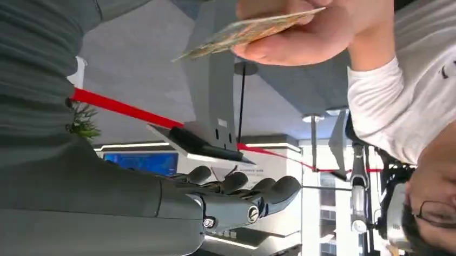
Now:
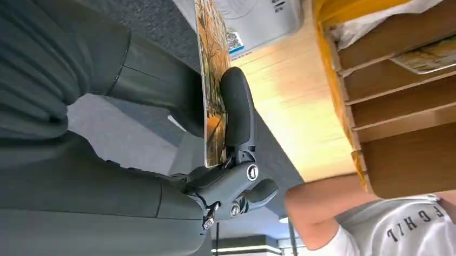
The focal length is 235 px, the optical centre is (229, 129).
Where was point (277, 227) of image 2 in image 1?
[299, 127]
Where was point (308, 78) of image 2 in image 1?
out of view
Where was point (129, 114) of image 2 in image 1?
out of view
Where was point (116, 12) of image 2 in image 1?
out of view
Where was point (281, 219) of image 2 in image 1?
[304, 118]
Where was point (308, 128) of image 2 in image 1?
out of view
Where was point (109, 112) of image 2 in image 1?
out of view
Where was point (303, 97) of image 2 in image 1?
out of view
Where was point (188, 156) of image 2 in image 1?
[209, 20]
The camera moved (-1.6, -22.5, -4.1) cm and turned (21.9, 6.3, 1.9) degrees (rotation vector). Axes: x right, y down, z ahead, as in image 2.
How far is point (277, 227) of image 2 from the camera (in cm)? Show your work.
Match in image 1: (299, 127)
Lens distortion: small
Without the rotation = (299, 127) rotated by (-21.9, -6.3, -1.9) degrees = (277, 218)
Parallax in y = 218 - 227 = -9 px, too small to triangulate
Depth ≈ 464.3 cm
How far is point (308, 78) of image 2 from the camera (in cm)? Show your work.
Match in image 1: out of view, so can't triangulate
Depth ≈ 27.6 cm
